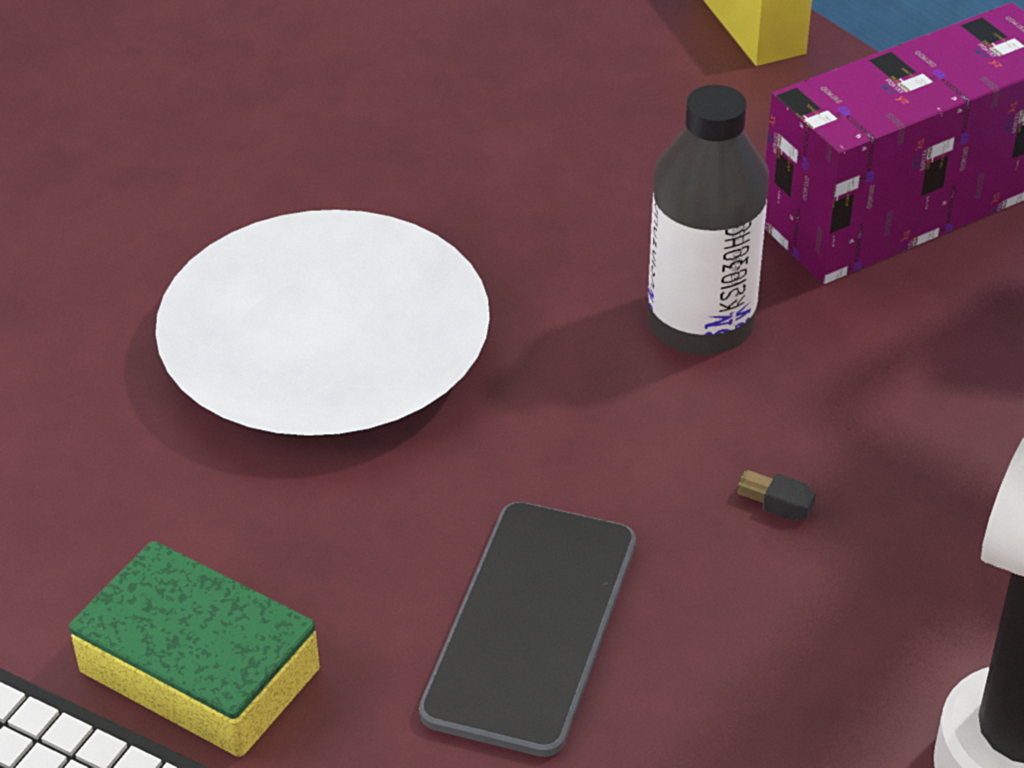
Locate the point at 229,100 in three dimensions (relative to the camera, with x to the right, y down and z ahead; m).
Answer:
(-0.174, -0.175, 1.339)

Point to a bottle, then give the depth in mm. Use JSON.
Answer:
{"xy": [707, 228], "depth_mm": 1111}

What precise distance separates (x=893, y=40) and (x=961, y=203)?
54.1 centimetres

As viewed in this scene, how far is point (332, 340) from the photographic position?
3.861 ft

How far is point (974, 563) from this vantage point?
1.064 m

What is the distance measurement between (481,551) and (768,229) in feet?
0.953

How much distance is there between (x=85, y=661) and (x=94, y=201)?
355 mm

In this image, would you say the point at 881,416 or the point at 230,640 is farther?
the point at 881,416

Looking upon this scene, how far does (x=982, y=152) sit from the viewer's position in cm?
121.3

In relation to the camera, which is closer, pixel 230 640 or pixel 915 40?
pixel 230 640

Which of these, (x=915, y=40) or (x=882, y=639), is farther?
(x=915, y=40)

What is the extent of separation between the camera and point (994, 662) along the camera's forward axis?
3.020ft

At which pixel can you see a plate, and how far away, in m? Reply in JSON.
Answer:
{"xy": [322, 322], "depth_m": 1.187}

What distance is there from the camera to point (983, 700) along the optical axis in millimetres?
944

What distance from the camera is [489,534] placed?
1080mm

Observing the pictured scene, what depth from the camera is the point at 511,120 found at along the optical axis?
1322 millimetres

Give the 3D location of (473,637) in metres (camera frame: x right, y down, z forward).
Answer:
(-0.018, 0.119, 1.023)

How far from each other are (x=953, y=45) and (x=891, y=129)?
0.088 metres

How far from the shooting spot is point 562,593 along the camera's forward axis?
3.418ft
